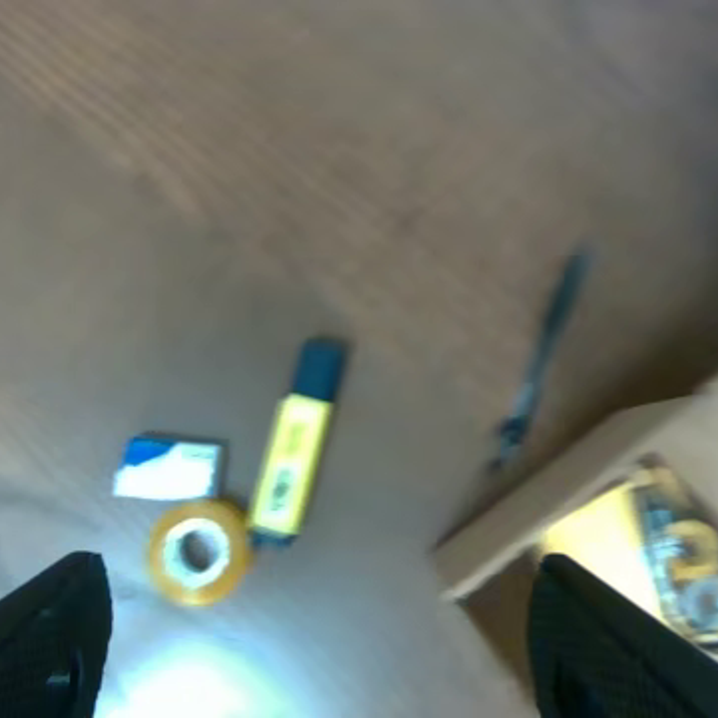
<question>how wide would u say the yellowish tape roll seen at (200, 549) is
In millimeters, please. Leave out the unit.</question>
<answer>56</answer>
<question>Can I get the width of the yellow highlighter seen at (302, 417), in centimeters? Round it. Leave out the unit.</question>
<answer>3</answer>
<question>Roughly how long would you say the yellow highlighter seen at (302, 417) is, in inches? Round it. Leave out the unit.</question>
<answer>5</answer>
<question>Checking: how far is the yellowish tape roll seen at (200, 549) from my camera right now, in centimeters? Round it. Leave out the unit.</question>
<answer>36</answer>
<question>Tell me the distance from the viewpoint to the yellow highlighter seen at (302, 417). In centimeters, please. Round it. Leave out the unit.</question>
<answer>36</answer>
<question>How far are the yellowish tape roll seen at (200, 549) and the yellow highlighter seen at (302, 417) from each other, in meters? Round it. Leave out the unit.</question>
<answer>0.09</answer>
